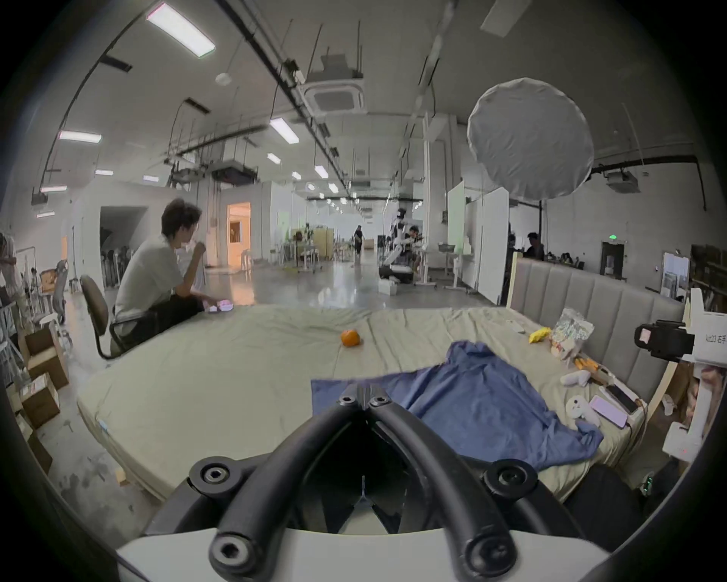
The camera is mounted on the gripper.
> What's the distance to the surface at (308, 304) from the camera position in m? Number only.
3.0
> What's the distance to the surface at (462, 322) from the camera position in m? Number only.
1.0
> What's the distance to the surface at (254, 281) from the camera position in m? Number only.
4.4
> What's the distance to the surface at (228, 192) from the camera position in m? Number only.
6.1
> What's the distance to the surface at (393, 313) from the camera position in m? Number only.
1.2
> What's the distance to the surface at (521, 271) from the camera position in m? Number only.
1.1
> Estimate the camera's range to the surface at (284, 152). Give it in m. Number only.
6.3
